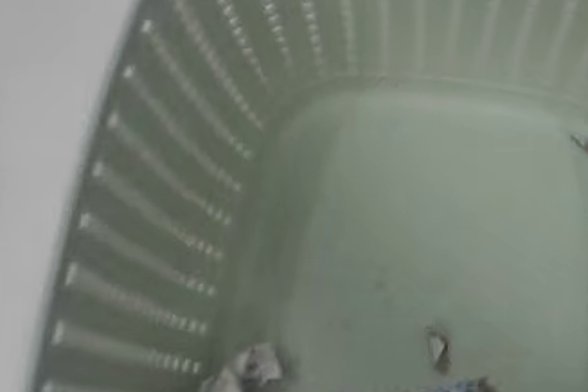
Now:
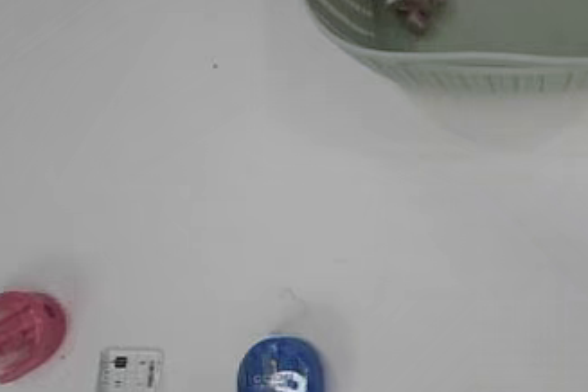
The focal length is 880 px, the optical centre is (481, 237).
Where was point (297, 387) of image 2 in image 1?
out of view
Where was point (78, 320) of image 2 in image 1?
out of view
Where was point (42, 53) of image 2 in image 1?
out of view
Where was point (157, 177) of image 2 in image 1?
out of view
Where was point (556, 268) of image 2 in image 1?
out of view
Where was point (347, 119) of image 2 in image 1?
out of view
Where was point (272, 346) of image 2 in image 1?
out of view
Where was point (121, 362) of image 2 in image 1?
out of view
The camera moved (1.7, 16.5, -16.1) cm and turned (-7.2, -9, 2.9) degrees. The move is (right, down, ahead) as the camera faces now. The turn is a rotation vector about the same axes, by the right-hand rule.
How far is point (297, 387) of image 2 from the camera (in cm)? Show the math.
Match in image 1: out of view, so can't triangulate
Depth by eye ≈ 39.4 cm
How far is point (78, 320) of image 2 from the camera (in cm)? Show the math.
Match in image 1: out of view, so can't triangulate
Depth by eye ≈ 42.4 cm
